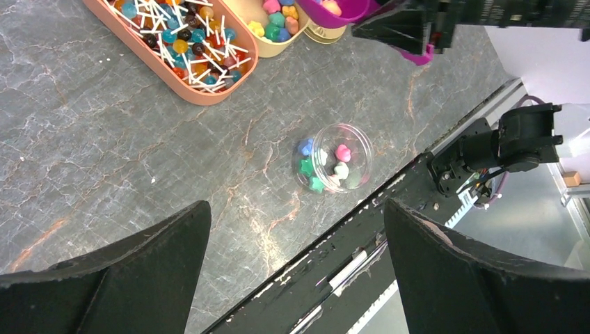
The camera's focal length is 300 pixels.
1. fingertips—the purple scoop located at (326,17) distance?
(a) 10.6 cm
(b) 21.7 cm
(b) 21.7 cm
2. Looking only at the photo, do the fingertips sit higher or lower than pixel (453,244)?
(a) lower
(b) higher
(b) higher
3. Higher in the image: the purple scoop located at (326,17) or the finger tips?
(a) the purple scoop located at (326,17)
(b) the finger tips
(a) the purple scoop located at (326,17)
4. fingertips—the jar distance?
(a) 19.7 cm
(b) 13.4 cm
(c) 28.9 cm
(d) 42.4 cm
(c) 28.9 cm
